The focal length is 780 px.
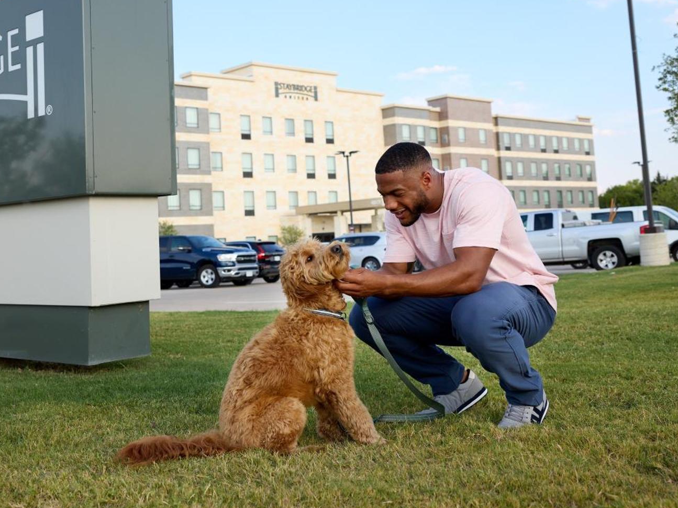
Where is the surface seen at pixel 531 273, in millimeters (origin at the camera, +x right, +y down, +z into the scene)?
(1035, 104, 4306)

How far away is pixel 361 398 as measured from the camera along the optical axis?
5.11m

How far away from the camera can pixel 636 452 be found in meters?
3.42

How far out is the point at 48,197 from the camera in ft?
21.3

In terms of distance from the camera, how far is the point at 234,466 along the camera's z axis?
335cm

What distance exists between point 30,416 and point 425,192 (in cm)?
283

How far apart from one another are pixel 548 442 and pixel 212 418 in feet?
6.50

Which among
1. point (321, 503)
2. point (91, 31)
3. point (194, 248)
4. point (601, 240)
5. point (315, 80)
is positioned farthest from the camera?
point (315, 80)

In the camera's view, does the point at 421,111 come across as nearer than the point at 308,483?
No

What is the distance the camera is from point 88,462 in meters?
3.64

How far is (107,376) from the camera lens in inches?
249

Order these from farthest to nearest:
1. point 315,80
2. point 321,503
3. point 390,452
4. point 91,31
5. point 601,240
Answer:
point 315,80, point 601,240, point 91,31, point 390,452, point 321,503

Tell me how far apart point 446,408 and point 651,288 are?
10.2m

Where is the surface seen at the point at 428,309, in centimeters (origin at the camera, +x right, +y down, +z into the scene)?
(48, 30, 430)

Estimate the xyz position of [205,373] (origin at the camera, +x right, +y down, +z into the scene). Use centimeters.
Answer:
(-110, 98, 633)

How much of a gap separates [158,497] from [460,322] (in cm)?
175

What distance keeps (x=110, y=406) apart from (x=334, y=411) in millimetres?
1970

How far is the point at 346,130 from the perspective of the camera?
217 feet

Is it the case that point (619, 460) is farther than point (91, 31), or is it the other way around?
point (91, 31)

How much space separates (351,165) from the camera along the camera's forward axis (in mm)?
66084

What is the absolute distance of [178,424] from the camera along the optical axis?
4.52m

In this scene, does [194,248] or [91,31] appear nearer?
[91,31]

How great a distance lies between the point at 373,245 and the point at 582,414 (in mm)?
22275
